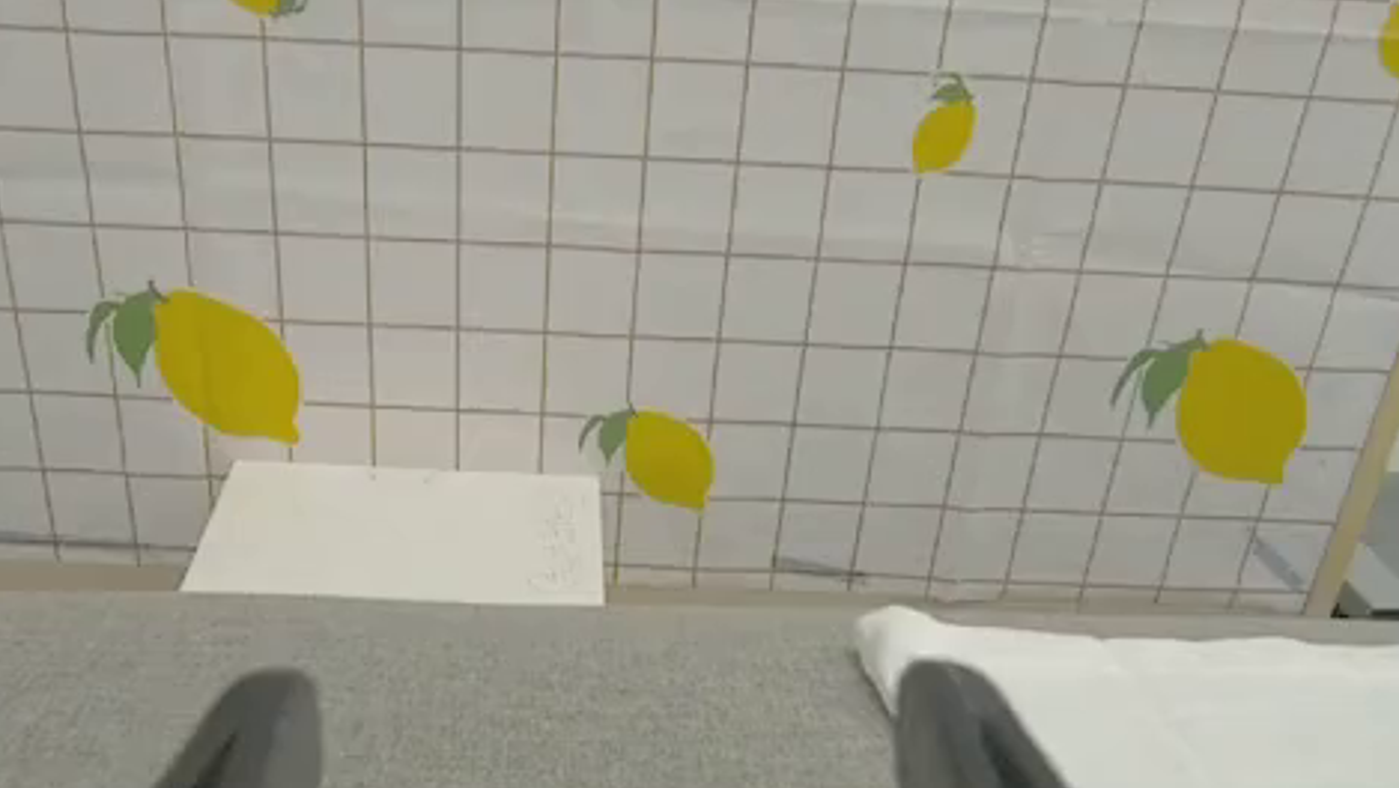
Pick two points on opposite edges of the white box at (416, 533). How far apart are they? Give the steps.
Physical span: about 22.0 cm
Edges: (206, 525), (600, 541)
Span in the image = sqrt((600 - 206)^2 + (541 - 525)^2) = 394 px
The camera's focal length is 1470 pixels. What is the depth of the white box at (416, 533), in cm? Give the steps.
Distance = focal length * physical span / span in the image = 1470 * 22.0 / 394 = 82.1 cm
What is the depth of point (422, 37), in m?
0.750
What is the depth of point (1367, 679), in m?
0.350
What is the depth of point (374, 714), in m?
0.327
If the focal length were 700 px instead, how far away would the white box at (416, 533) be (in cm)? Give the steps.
Distance = focal length * physical span / span in the image = 700 * 22.0 / 394 = 39.1 cm
